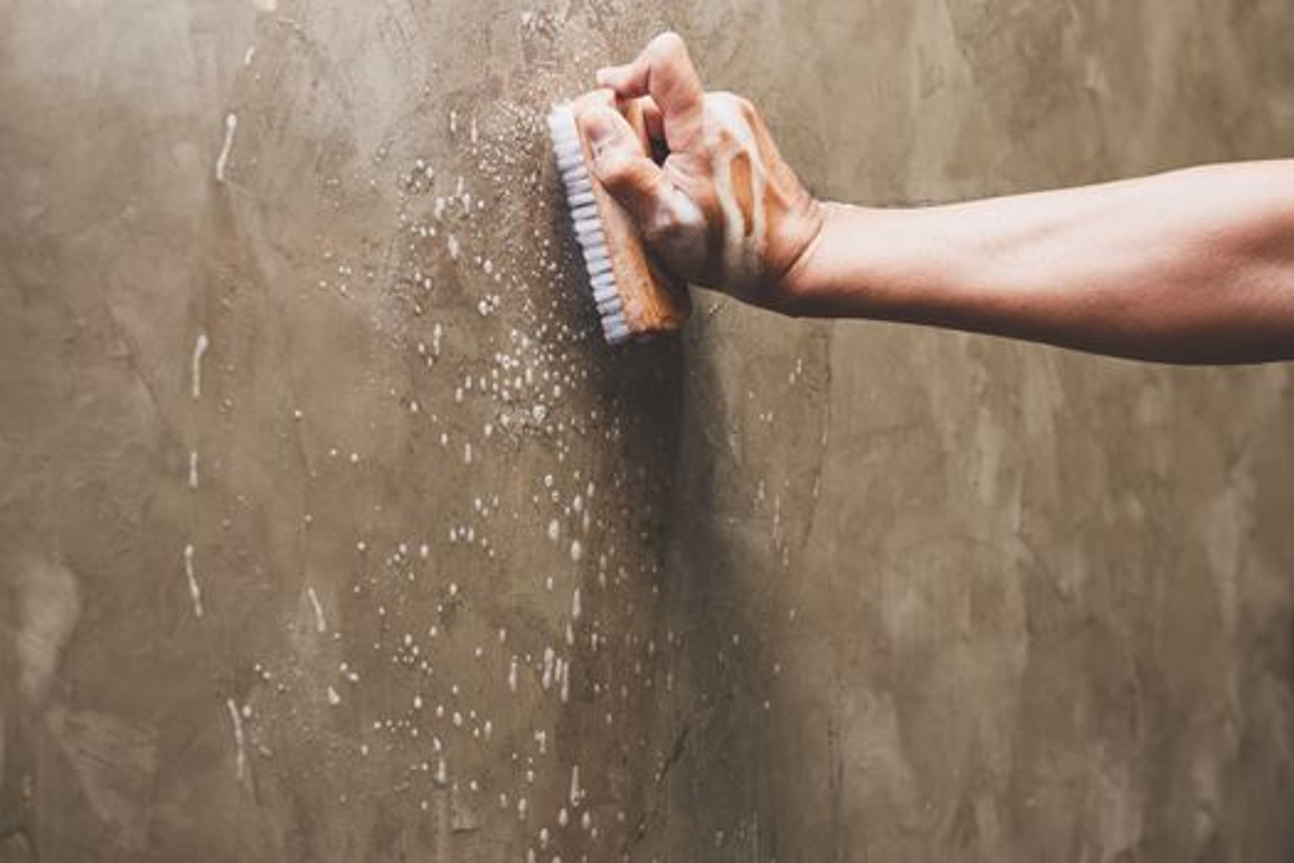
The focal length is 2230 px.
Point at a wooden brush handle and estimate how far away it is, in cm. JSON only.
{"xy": [627, 242], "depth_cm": 121.1}
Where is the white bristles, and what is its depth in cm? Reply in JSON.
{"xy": [587, 223], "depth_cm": 121.9}
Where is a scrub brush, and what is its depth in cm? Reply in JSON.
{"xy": [612, 233], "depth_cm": 121.1}
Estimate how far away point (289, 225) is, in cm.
112.6
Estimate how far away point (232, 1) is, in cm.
110.7
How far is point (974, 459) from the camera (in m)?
1.528
